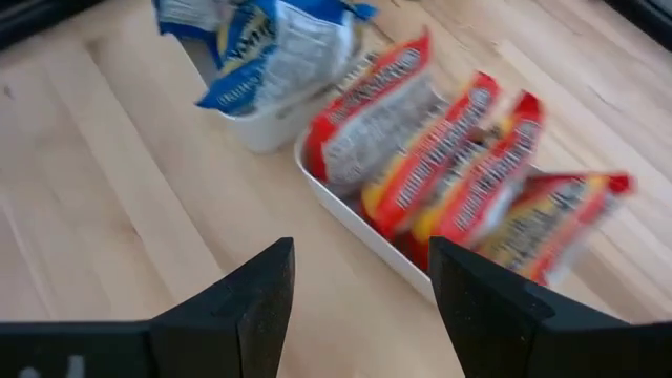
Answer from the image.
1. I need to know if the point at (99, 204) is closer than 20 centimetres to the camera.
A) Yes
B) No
B
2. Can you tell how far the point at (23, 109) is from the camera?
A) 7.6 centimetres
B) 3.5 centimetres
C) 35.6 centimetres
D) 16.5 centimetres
C
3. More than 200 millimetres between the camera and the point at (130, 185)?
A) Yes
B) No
A
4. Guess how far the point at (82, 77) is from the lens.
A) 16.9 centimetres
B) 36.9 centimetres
B
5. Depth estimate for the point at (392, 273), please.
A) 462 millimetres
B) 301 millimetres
B
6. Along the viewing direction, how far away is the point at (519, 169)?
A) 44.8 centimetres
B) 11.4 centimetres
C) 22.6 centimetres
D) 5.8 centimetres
C
